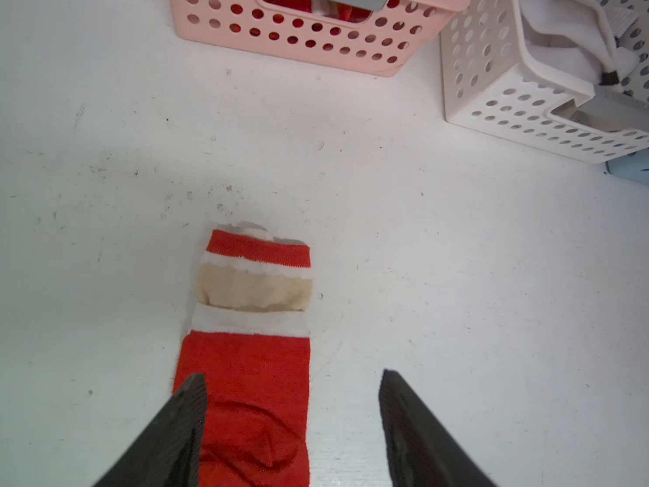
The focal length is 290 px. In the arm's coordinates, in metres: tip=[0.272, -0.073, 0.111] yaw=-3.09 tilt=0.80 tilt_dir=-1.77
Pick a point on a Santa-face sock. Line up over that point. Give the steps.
Santa-face sock: pixel (246, 342)
Where the gripper would land: (258, 353)
Error right in the picture ~ -0.008 m
Error up in the picture ~ 0.006 m
Picture right, in the arm's axes = (cos(yaw), sin(yaw)) = (cos(-3.09), sin(-3.09)) = (-0.999, -0.052)
Picture up, in the arm's axes = (-sin(yaw), cos(yaw)) = (0.052, -0.999)
Move = error right * picture right + error up * picture up = -0.008 * (-0.999, -0.052) + 0.006 * (0.052, -0.999) = (0.008, -0.006) m
Goal = tip + move = (0.272, -0.073) + (0.008, -0.006) = (0.280, -0.079) m
Length of the move = sqrt(0.008**2 + (-0.006)**2) = 0.010 m
Lined up to begin with (within 0.02 m)? 0.010 < 0.02, so yes
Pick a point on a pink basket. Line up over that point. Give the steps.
Pink basket: pixel (220, 12)
Where the gripper would land: (258, 353)
Error right in the picture ~ -0.037 m
Error up in the picture ~ 0.211 m
Picture right, in the arm's axes = (cos(yaw), sin(yaw)) = (cos(-3.09), sin(-3.09)) = (-0.999, -0.052)
Picture up, in the arm's axes = (-sin(yaw), cos(yaw)) = (0.052, -0.999)
Move = error right * picture right + error up * picture up = -0.037 * (-0.999, -0.052) + 0.211 * (0.052, -0.999) = (0.048, -0.209) m
Goal = tip + move = (0.272, -0.073) + (0.048, -0.209) = (0.320, -0.282) m
Length of the move = sqrt(0.048**2 + (-0.209)**2) = 0.214 m
Lined up to begin with (within 0.02 m)? 0.214 >= 0.02, so no
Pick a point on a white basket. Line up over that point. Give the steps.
White basket: pixel (503, 90)
Where the gripper would land: (258, 353)
Error right in the picture ~ 0.181 m
Error up in the picture ~ 0.179 m
Picture right, in the arm's axes = (cos(yaw), sin(yaw)) = (cos(-3.09), sin(-3.09)) = (-0.999, -0.052)
Picture up, in the arm's axes = (-sin(yaw), cos(yaw)) = (0.052, -0.999)
Move = error right * picture right + error up * picture up = 0.181 * (-0.999, -0.052) + 0.179 * (0.052, -0.999) = (-0.172, -0.188) m
Goal = tip + move = (0.272, -0.073) + (-0.172, -0.188) = (0.100, -0.261) m
Length of the move = sqrt((-0.172)**2 + (-0.188)**2) = 0.255 m
Lined up to begin with (within 0.02 m)? 0.255 >= 0.02, so no
